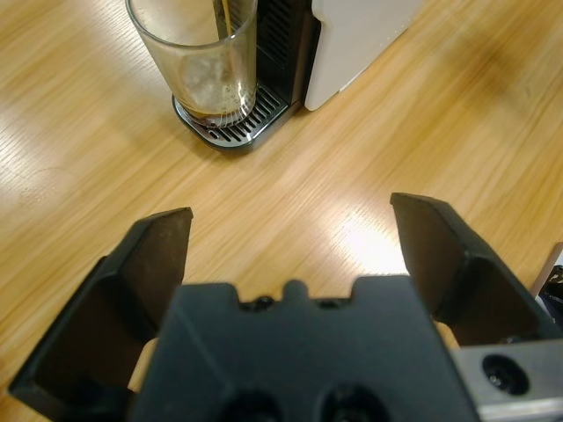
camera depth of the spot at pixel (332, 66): 21 centimetres
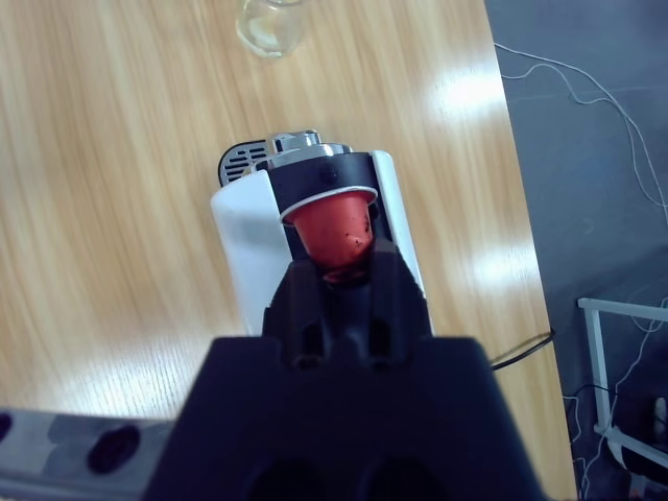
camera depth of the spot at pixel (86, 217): 28 centimetres
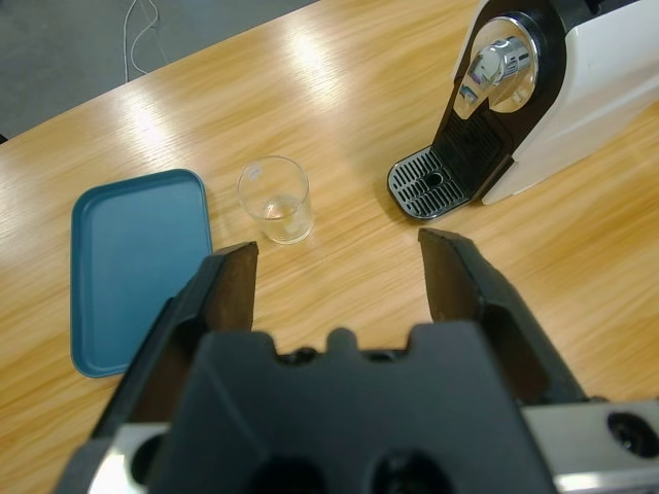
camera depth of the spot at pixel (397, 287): 36 centimetres
